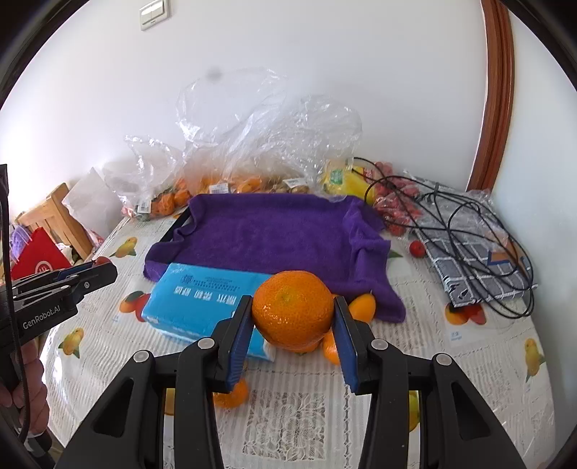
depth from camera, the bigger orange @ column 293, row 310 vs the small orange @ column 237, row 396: closer
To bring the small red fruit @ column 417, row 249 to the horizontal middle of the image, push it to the left.
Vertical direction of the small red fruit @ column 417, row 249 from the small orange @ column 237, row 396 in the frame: up
